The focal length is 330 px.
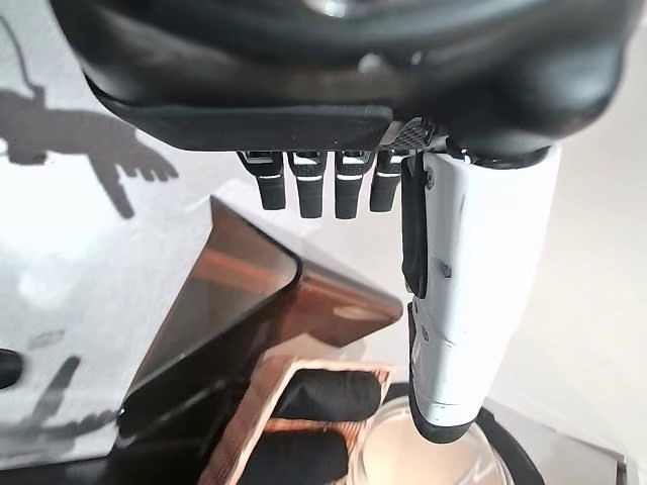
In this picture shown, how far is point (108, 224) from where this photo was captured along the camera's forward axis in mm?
490

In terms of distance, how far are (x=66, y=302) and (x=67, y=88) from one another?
0.30 metres

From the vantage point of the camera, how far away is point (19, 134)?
425 mm

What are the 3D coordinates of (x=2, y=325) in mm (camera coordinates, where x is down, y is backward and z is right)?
(112, -418, -425)

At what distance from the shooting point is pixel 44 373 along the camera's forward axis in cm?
45.1

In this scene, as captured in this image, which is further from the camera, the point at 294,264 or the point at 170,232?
the point at 170,232

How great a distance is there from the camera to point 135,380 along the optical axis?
529 millimetres

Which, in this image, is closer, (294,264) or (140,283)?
(294,264)

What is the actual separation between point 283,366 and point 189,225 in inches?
13.49

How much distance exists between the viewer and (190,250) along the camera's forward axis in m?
0.57

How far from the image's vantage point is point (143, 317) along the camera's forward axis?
0.53 meters

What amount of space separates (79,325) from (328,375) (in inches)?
14.72

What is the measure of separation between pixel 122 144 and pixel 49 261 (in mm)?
195

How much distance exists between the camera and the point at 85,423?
19.14 inches

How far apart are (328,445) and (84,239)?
446mm

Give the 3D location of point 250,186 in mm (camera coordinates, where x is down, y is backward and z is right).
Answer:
(-109, -684, -172)

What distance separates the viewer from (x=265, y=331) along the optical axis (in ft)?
1.36

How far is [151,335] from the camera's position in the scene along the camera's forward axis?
0.54m

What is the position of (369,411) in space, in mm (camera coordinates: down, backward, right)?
(242, -458, 52)

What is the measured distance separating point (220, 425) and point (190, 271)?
0.28 meters
